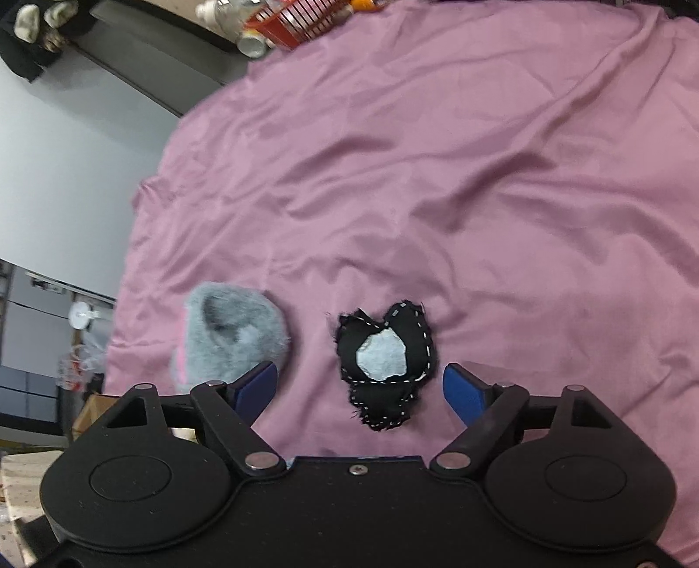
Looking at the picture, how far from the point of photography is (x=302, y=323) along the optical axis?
22.4 centimetres

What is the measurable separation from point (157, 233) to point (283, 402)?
349mm

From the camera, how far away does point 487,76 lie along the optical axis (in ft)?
0.639

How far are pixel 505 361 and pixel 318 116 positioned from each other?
0.886 ft

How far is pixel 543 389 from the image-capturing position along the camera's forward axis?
139 millimetres

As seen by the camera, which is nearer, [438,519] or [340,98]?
[438,519]

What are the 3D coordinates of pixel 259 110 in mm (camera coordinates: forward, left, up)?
(341, 120, 216)

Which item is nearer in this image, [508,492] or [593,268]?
[508,492]

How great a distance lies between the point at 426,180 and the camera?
7.05 inches

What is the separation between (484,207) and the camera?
172 millimetres

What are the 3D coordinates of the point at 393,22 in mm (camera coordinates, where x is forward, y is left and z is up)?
(257, -37, 278)

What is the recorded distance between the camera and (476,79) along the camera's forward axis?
199 mm

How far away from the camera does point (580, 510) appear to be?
35mm

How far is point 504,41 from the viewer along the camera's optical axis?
0.191 m

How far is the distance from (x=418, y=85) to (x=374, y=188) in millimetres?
102

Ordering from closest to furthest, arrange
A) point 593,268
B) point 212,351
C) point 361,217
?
point 593,268 → point 212,351 → point 361,217

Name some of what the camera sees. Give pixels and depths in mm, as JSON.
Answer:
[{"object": "black patch toy", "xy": [385, 363], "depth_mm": 164}]

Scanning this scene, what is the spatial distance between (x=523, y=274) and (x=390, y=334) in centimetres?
7.9
